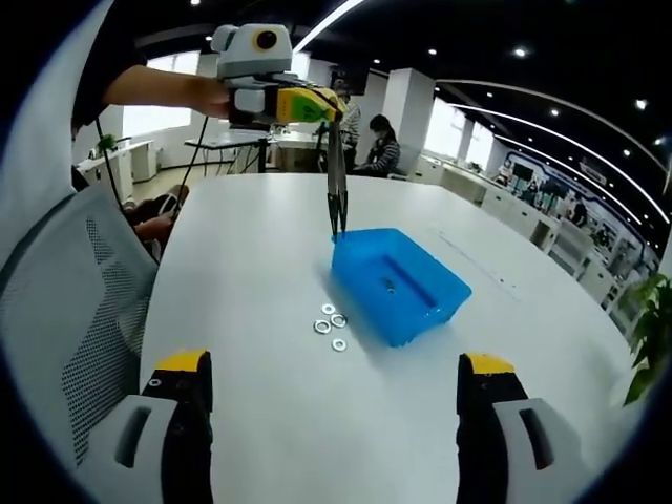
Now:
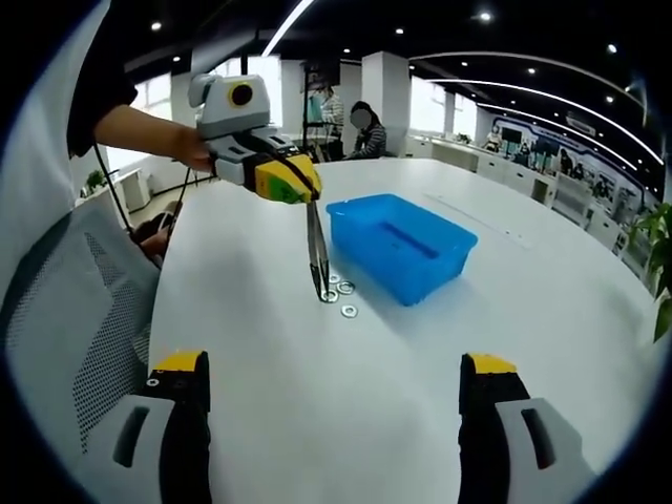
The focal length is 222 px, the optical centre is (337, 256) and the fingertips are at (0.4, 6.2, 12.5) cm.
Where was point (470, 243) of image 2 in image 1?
[465, 295]
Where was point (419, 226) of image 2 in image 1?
[418, 267]
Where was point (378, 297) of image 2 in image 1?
[368, 335]
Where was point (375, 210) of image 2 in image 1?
[377, 243]
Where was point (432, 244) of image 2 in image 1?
[427, 286]
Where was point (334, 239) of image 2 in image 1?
[333, 270]
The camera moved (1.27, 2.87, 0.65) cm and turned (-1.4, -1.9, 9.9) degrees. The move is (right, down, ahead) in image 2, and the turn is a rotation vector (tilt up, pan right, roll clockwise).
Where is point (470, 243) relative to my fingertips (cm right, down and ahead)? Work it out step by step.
Match in image 1: (465, 295)
Lens distortion: too large to triangulate
Estimated depth ~ 21.9 cm
Right of the camera ~ 15.1 cm
Down from the camera ~ -1.5 cm
From the fingertips = (right, down, depth) - fingertips = (15.1, -1.5, 21.9) - (0.4, 6.2, 12.5) = (14.7, -7.7, 9.4) cm
Between the fingers? no
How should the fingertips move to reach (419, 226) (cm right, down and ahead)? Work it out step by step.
Match in image 1: (418, 267)
Lens distortion: small
With the camera's turn undone = (418, 267) rotated by (1.4, 1.9, -9.9) degrees = (427, 247)
Disparity in y = 247 - 226 = 21 px
Pixels from centre = 247 - 256 = -9 px
Depth = (focal length * move down - pixels from centre * move ahead) / disparity = (222 * 2.87 - (-9) * 0.65) / 21 = (637.14 - (-5.85)) / 21 = 642.99 / 21 = 30.6 cm
Right of the camera ~ 11.9 cm
Down from the camera ~ -4.4 cm
From the fingertips = (right, down, depth) - fingertips = (11.9, -4.4, 30.6) - (0.4, 6.2, 12.5) = (11.5, -10.6, 18.1) cm
Between the fingers? no
